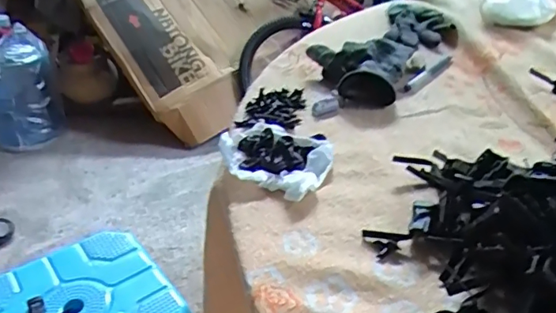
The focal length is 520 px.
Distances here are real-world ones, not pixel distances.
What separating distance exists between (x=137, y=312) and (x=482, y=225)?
0.514m

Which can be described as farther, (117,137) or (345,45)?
(117,137)

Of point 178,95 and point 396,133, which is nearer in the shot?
point 396,133

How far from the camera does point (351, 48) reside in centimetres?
65.9

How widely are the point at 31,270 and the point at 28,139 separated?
163.7 centimetres

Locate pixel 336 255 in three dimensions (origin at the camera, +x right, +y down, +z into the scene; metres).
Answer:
(0.044, 0.075, 0.394)

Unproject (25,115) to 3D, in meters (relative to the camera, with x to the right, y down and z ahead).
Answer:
(-1.074, -0.176, 2.218)

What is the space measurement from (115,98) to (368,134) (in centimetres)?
221.5

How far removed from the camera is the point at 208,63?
2.208 metres

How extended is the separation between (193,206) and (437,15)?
4.336 feet

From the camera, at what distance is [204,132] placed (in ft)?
8.254

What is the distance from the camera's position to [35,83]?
2.165 meters

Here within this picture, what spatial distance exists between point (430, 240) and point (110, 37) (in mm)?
2494

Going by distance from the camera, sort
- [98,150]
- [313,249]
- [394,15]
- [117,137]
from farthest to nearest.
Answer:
[117,137]
[98,150]
[394,15]
[313,249]

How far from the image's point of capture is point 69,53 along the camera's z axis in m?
2.439

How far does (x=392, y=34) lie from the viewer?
2.499 feet

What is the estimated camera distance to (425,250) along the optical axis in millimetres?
395

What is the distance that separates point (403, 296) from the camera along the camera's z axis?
14.20 inches

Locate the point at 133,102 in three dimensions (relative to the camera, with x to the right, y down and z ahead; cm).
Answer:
(-69.3, -25.9, 249.1)

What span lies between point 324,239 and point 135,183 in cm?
173.2

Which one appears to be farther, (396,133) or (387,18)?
(387,18)

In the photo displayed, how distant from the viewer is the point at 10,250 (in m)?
1.711

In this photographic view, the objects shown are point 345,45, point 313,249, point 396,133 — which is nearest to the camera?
point 313,249
